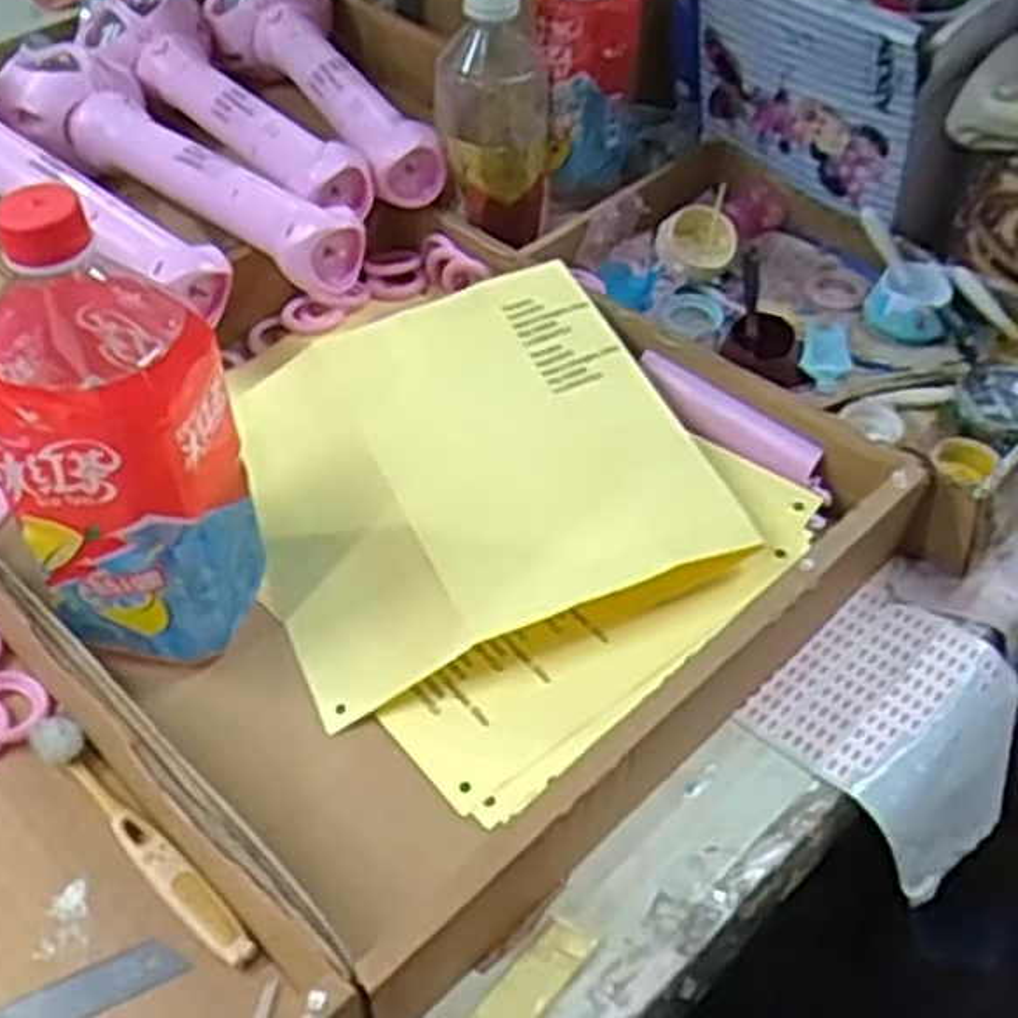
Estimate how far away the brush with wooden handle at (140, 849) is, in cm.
47.0
